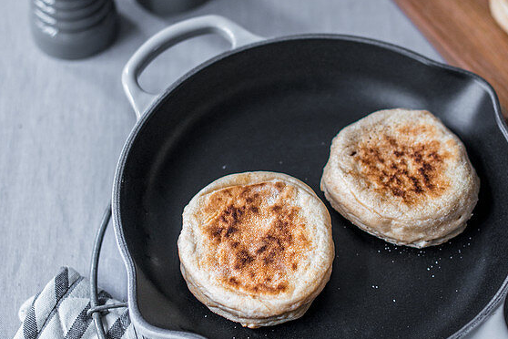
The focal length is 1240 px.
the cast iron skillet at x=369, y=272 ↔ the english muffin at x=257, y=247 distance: 73 millimetres
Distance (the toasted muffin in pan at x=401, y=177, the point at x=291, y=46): 120 millimetres
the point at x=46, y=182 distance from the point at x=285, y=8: 213 millimetres
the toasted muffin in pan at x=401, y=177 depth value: 719 millimetres
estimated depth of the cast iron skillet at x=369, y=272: 720 millimetres
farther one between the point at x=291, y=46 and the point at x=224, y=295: the point at x=291, y=46
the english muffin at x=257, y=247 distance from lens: 688 millimetres
